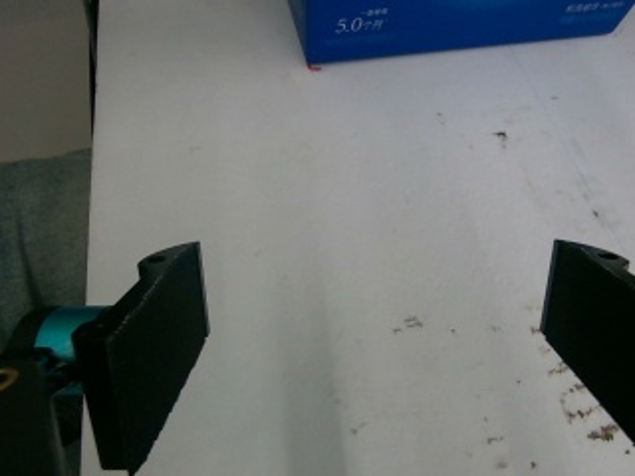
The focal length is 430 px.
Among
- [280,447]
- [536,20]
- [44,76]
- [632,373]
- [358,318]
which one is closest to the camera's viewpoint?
[632,373]

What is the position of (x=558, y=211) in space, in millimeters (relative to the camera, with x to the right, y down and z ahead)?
(147, -16, 258)

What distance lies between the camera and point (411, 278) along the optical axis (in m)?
0.235

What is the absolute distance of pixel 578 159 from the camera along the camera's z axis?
10.84 inches

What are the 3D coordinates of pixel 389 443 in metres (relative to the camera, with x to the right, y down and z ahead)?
(0.034, 0.095, 0.199)

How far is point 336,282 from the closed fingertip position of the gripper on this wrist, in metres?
0.122

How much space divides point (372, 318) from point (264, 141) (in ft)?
0.421

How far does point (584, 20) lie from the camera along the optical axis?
1.022 ft

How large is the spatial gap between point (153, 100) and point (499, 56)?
0.248 m

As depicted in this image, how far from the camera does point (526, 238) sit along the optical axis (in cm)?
24.9

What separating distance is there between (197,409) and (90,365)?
154mm

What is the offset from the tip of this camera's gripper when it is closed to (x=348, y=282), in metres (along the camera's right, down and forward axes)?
(0.005, 0.018, 0.121)

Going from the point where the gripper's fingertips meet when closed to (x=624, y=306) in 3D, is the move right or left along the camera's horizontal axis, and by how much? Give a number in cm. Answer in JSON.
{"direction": "right", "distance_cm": 4.3}

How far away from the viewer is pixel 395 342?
0.220m

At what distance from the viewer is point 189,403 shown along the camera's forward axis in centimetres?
20.4

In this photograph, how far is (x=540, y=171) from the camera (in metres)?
0.270

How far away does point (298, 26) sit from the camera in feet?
0.987

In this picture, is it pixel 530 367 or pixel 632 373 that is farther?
pixel 530 367

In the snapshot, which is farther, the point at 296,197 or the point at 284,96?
the point at 284,96

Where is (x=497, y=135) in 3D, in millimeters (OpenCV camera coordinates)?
(119, -68, 281)

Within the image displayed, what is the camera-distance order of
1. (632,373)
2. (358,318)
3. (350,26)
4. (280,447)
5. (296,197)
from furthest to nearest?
1. (350,26)
2. (296,197)
3. (358,318)
4. (280,447)
5. (632,373)

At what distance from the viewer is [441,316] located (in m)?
0.226

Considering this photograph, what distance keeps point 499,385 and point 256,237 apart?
148mm

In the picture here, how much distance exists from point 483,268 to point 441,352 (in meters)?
0.055

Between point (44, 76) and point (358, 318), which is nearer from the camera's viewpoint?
point (358, 318)

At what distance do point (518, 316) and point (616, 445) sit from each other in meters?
0.072

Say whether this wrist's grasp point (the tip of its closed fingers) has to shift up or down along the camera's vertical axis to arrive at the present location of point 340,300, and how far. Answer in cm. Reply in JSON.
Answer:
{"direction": "down", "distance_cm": 2.7}
